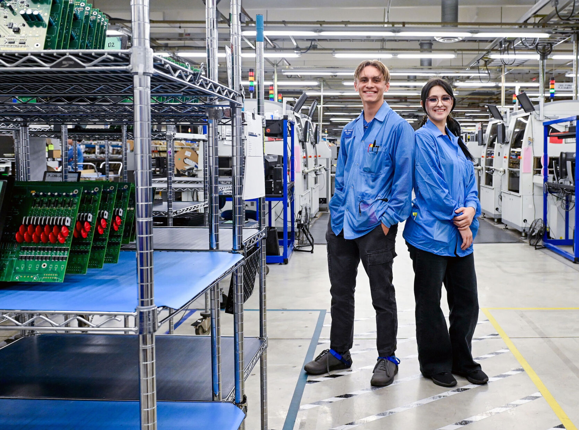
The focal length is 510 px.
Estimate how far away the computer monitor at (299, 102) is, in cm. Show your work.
Edge pixels: (305, 93), (294, 111)
True span ≈ 38.9 cm
Span in the image = sqrt((305 - 294)^2 + (111 - 93)^2) = 21 px
Depth = focal length * true span / span in the image = 510 * 38.9 / 21 = 944.7 cm
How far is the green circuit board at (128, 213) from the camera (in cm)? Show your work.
Edge pixels: (134, 183), (124, 244)
True span ≈ 22.6 cm
Span in the image = sqrt((134 - 124)^2 + (244 - 183)^2) = 62 px
Depth = focal length * true span / span in the image = 510 * 22.6 / 62 = 185.9 cm
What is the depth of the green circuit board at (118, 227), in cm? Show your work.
Edge pixels: (125, 182), (110, 263)
True span ≈ 28.6 cm
Span in the image = sqrt((125 - 110)^2 + (263 - 182)^2) = 82 px
Depth = focal length * true span / span in the image = 510 * 28.6 / 82 = 177.9 cm
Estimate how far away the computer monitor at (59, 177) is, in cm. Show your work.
Edge pixels: (43, 176), (80, 177)
True span ≈ 28.2 cm
Span in the image = sqrt((80 - 43)^2 + (177 - 176)^2) = 37 px
Depth = focal length * true span / span in the image = 510 * 28.2 / 37 = 388.7 cm
